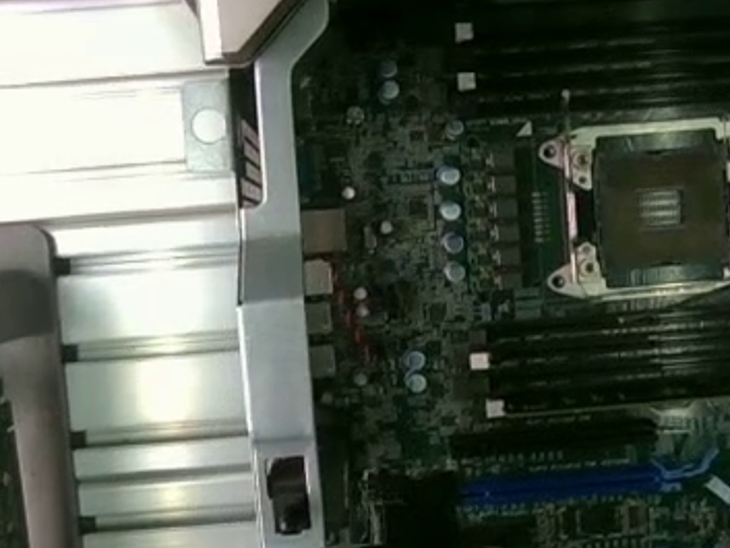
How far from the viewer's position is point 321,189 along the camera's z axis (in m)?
0.348

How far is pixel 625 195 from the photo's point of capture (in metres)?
0.350

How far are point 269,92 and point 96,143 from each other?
0.178 metres

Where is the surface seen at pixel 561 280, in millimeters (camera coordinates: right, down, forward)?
(85, 3, 352)

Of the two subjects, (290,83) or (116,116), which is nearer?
(290,83)

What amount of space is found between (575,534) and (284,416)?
20.7 centimetres

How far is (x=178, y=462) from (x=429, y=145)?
18.2 centimetres

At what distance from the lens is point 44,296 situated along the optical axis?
14.35 inches

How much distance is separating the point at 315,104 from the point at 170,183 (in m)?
0.076

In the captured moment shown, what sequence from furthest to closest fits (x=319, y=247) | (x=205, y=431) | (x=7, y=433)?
1. (x=205, y=431)
2. (x=7, y=433)
3. (x=319, y=247)

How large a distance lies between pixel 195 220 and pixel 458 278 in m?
0.120

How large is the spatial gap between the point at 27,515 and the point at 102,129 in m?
0.179

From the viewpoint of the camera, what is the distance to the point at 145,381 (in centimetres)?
37.1

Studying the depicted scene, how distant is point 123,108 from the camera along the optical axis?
365 mm

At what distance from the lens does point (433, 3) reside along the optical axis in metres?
0.334

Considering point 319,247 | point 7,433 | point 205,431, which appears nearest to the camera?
point 319,247

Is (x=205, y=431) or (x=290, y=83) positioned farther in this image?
(x=205, y=431)

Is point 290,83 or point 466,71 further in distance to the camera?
point 466,71

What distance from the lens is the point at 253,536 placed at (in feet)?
1.226

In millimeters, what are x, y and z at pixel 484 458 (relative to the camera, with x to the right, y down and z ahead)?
(52, 80, 354)

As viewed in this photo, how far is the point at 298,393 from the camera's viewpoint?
0.203 metres

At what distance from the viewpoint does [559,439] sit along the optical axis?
35.3 cm

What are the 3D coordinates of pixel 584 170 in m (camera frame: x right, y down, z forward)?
(0.094, -0.045, 0.350)
